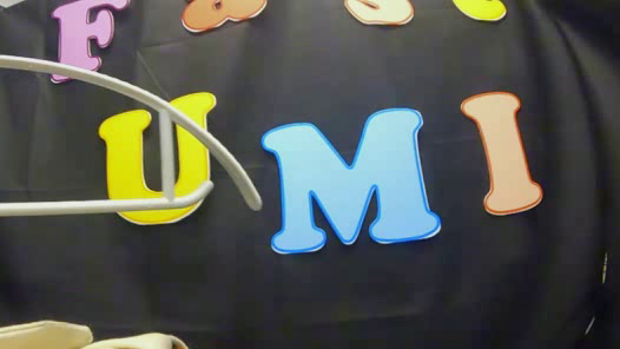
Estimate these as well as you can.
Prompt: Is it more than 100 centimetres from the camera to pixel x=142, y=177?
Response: No.

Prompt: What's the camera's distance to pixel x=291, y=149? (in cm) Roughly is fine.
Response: Approximately 78 centimetres.

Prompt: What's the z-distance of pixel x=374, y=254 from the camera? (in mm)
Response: Approximately 725 millimetres.

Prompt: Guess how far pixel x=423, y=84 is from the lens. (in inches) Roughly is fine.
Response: Approximately 33 inches.

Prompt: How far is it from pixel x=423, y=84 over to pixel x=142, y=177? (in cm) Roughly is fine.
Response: Approximately 69 centimetres.

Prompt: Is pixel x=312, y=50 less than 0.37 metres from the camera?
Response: No.

